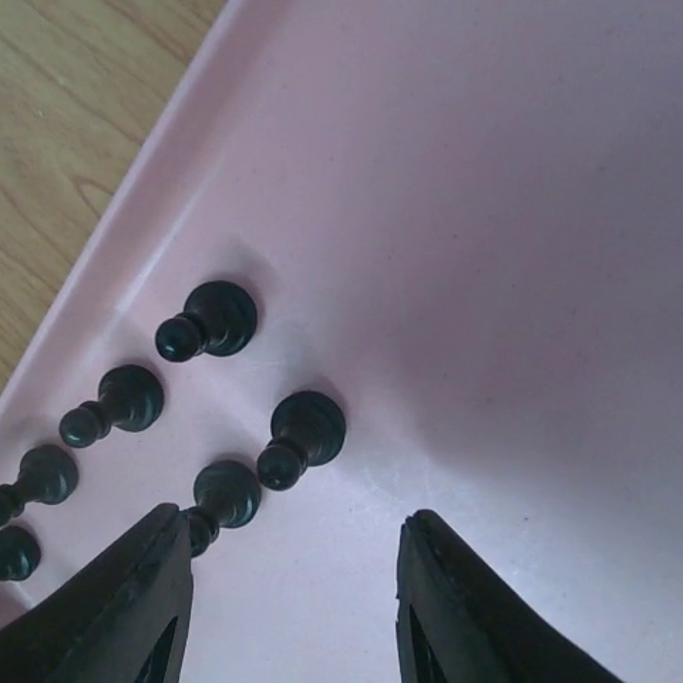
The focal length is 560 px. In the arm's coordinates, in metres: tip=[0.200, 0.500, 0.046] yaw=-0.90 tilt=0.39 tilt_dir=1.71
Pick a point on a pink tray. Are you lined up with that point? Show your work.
Pink tray: at (478, 202)
Going straight down, the gripper lands at: (341, 471)
Gap right in the image ≈ 0.024 m
Gap up in the image ≈ 0.055 m
Image right, in the arm's axes = (cos(yaw), sin(yaw)) = (cos(-0.90), sin(-0.90)) = (0.622, -0.783)
Image up, in the arm's axes = (-sin(yaw), cos(yaw)) = (0.783, 0.622)
Move = gap right × image right + gap up × image up = 0.024 × (0.622, -0.783) + 0.055 × (0.783, 0.622) = (0.058, 0.015) m
Goal = tip + move = (0.200, 0.500) + (0.058, 0.015) = (0.258, 0.515) m
Length of the move = √(0.058² + 0.015²) = 0.060 m
Lined up (within 0.02 m)? 0.060 ≥ 0.02, so no
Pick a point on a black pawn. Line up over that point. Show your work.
Black pawn: at (215, 323)
Going straight down, the gripper lands at: (341, 471)
Gap right in the image ≈ -0.022 m
Gap up in the image ≈ 0.033 m
Image right, in the arm's axes = (cos(yaw), sin(yaw)) = (cos(-0.90), sin(-0.90)) = (0.622, -0.783)
Image up, in the arm's axes = (-sin(yaw), cos(yaw)) = (0.783, 0.622)
Move = gap right × image right + gap up × image up = -0.022 × (0.622, -0.783) + 0.033 × (0.783, 0.622) = (0.012, 0.038) m
Goal = tip + move = (0.200, 0.500) + (0.012, 0.038) = (0.212, 0.538) m
Length of the move = √(0.012² + 0.038²) = 0.040 m
Lined up before moving (within 0.02 m)? 0.040 ≥ 0.02, so no
